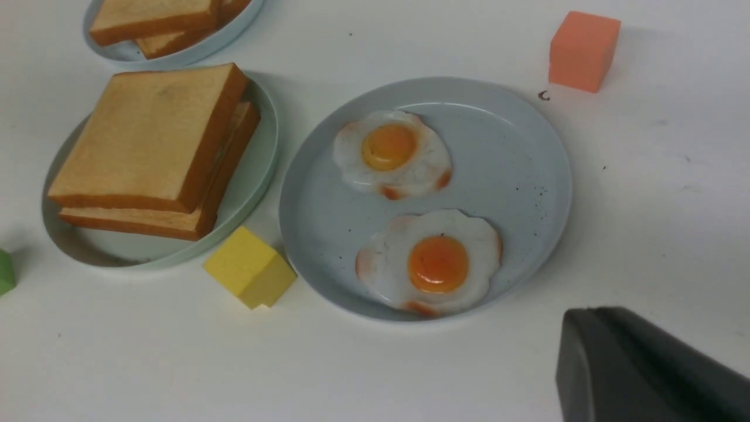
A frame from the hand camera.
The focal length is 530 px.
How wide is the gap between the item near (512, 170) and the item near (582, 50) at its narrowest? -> roughly 34 mm
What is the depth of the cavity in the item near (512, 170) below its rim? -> roughly 16 mm
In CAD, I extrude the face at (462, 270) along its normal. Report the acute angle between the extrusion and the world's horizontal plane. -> roughly 74°
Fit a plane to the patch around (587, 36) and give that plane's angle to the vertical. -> roughly 89°
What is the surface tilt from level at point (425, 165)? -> roughly 1°
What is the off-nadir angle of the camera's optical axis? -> roughly 34°
